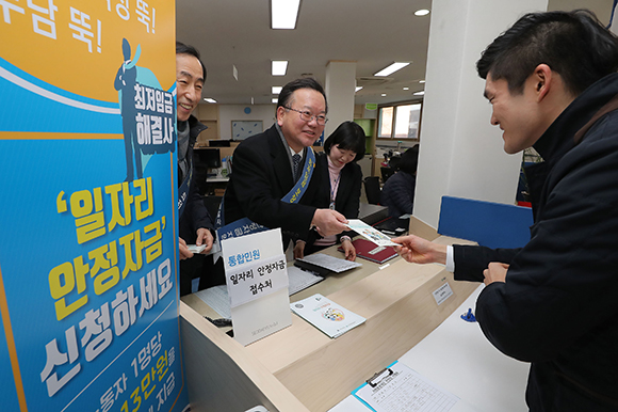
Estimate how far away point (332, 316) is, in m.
1.006
